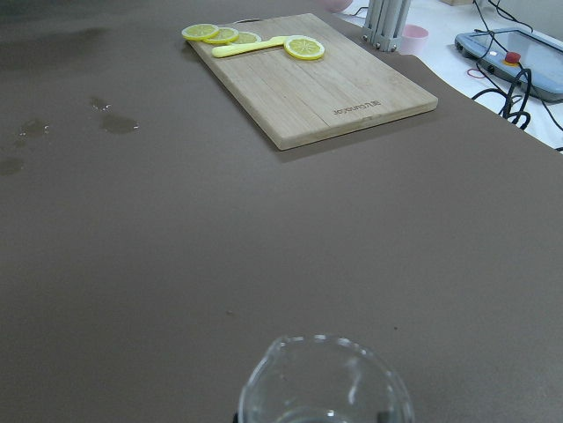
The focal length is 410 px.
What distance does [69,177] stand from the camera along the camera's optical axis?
405mm

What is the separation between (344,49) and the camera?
2.065 feet

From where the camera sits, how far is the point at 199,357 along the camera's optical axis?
0.282 meters

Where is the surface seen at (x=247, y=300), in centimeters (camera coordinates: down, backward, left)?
(7.0, -31.8, 2.7)

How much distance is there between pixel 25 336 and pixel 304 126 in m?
0.333

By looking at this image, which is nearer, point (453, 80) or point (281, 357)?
point (281, 357)

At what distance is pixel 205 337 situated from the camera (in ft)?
0.962

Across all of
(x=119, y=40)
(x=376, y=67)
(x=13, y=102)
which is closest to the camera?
(x=13, y=102)

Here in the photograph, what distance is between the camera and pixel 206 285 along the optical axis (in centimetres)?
32.5

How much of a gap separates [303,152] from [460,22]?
925mm

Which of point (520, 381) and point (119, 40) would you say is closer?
point (520, 381)

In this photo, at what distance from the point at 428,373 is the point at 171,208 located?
25.7 cm

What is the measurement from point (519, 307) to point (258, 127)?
327 millimetres

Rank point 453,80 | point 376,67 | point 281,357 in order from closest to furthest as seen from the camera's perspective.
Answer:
point 281,357 → point 376,67 → point 453,80

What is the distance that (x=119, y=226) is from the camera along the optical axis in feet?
1.192

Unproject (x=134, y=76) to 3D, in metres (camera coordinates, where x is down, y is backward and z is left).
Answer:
(-0.184, -0.560, 0.204)

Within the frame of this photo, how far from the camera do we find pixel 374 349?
0.970 feet

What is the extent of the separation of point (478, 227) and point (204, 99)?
36.0 cm

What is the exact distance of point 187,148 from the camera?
45.1 centimetres

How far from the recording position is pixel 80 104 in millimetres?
500

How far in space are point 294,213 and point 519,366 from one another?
0.217m

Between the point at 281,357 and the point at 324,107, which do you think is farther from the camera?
the point at 324,107

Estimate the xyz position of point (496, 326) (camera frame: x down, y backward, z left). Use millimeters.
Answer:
(90, -316, -167)
